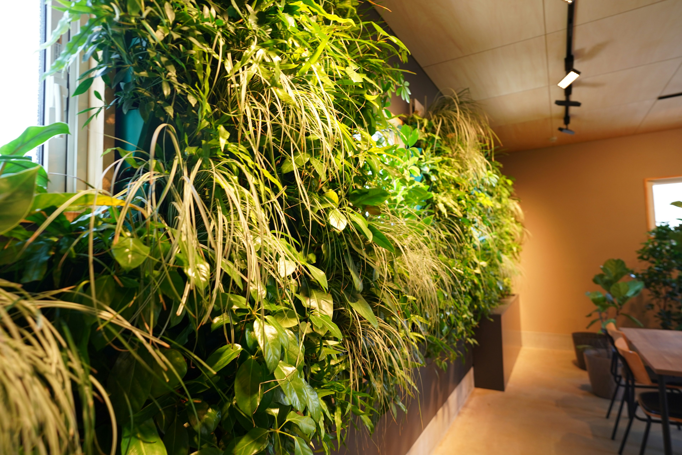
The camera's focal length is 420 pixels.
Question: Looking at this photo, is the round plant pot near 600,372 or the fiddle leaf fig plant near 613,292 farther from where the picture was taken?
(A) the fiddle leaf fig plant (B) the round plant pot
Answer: (A)

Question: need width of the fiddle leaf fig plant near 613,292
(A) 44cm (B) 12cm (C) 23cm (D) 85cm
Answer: (A)

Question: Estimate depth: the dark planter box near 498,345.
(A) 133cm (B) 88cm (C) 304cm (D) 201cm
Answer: (C)

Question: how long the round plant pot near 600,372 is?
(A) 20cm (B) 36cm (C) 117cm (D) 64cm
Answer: (B)

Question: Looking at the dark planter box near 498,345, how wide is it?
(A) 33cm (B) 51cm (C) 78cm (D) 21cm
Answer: (A)

